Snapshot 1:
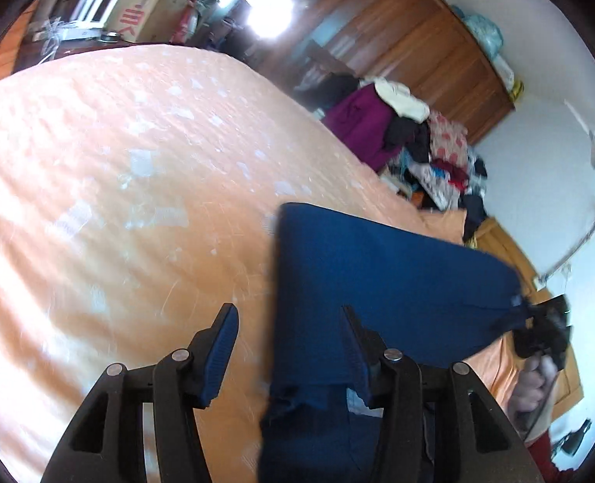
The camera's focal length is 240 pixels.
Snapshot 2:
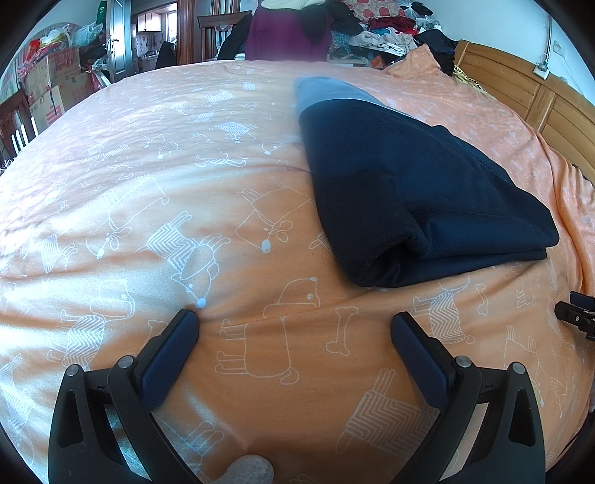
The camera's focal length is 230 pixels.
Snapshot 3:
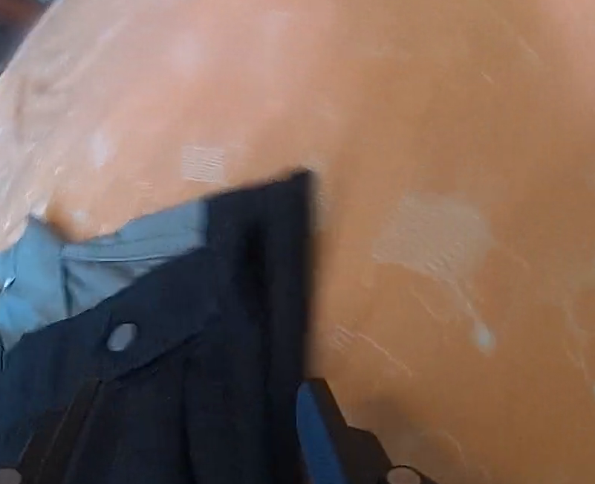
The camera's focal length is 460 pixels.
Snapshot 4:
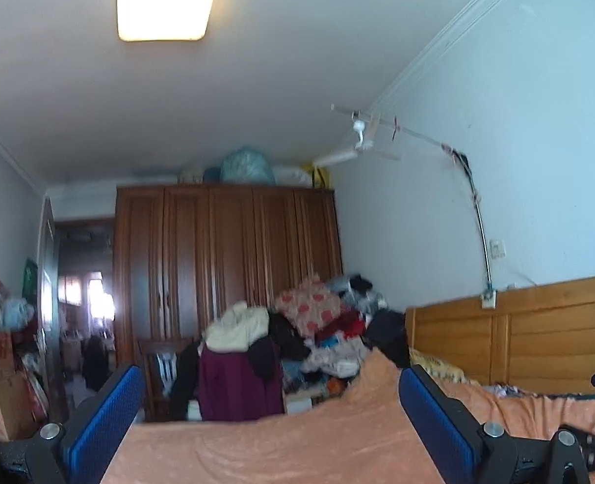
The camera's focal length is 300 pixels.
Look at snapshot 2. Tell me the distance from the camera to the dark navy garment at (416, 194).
0.125m, roughly.

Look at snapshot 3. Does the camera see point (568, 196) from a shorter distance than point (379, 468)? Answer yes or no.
No.

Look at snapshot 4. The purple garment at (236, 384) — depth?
It's 1.557m away.

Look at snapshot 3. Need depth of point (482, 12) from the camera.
Roughly 0.163m from the viewpoint.

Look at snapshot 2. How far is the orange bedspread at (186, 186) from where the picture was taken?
Looks like 0.141m.

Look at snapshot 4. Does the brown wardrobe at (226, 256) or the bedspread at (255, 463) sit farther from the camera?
It's the brown wardrobe.

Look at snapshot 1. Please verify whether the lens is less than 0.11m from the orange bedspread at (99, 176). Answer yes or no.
No.

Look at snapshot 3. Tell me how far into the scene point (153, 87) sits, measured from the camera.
Point (153, 87) sits about 0.328m away.

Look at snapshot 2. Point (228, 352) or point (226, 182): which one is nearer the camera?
Point (228, 352) sits closer.

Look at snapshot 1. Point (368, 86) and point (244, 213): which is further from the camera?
That would be point (368, 86).

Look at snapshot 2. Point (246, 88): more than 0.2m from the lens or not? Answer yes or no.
Yes.

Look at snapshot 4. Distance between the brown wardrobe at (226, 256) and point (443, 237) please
Roughly 1.565m.

